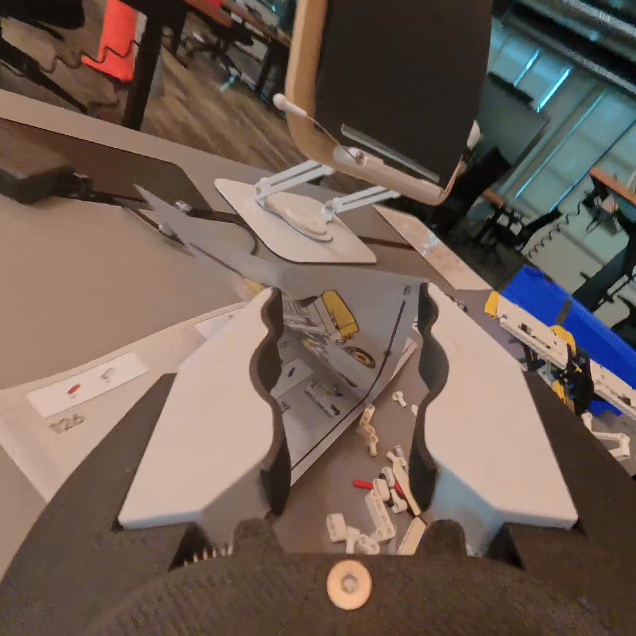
<question>How far away from the viewer does the instruction booklet @ (334, 344) sit?</question>
<answer>I'd say 22.7 centimetres.</answer>
<question>Depth to the white stand @ (296, 229), please.</question>
<answer>The white stand @ (296, 229) sits about 51.6 centimetres away.</answer>
<question>distance from camera to pixel (435, 59)?</question>
<answer>Approximately 41.1 centimetres.</answer>
<question>Please tell me the depth of the open booklet @ (104, 392) as seen from the camera.</question>
<answer>The open booklet @ (104, 392) sits about 20.8 centimetres away.</answer>
